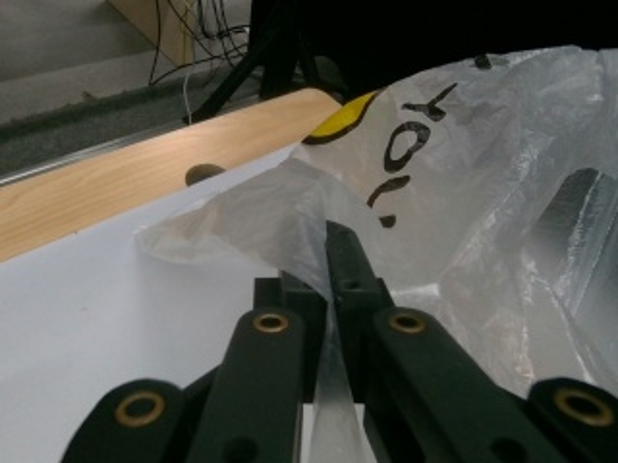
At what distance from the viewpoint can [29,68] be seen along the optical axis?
1326 millimetres

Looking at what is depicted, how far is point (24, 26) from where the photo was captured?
4.788ft

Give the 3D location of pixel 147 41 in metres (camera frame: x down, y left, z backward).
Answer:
(-0.758, 0.643, -1.610)

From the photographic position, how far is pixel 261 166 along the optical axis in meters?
0.439

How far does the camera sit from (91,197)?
38.0 cm

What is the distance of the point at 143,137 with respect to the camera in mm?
1274

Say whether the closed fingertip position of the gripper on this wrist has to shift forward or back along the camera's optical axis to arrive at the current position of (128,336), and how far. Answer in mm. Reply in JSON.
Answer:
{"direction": "forward", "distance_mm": 177}

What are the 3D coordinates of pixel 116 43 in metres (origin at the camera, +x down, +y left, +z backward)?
(-0.727, 0.742, -1.548)

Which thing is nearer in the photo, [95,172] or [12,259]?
[12,259]

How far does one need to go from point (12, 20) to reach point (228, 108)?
2.971 ft

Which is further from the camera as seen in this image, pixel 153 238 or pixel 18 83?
pixel 18 83

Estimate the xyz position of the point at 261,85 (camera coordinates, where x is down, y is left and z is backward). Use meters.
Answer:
(-0.539, 0.178, -1.540)

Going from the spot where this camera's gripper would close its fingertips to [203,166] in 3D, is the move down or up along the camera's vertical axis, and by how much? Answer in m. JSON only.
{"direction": "up", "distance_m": 0.077}

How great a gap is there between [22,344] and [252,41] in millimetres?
1327

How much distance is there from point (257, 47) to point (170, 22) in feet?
1.153

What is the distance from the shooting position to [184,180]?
424mm

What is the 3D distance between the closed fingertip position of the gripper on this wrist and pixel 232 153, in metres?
0.379

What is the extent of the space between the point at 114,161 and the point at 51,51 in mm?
1359

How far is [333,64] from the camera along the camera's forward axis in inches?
62.17

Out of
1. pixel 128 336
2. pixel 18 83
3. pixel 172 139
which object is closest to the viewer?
pixel 128 336

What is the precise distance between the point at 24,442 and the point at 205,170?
11.28 inches

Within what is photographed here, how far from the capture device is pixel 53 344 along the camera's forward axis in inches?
10.73

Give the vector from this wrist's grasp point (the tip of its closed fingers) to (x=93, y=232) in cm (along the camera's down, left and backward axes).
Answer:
(-0.7, 17.9, -22.0)

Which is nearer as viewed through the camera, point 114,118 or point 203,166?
point 203,166

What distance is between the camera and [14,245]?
1.076 ft

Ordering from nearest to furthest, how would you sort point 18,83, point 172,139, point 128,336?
point 128,336, point 172,139, point 18,83
